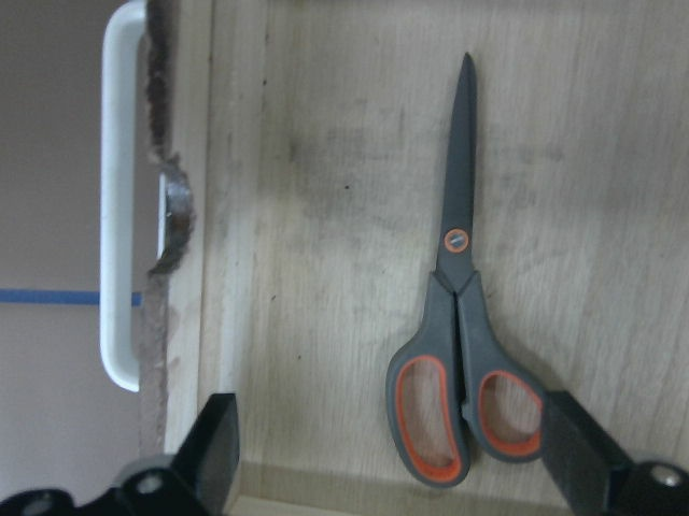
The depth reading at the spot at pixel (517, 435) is 0.228 meters.
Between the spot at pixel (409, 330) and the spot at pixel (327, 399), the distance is 0.051 meters.
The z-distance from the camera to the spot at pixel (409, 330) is 0.232 meters.
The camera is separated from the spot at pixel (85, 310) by 0.352 meters.
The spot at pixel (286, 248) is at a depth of 0.235 meters.
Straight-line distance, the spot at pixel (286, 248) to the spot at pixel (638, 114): 0.164 meters.
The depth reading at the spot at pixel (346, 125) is 0.225 meters.
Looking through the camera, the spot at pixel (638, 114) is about 0.210 meters away.
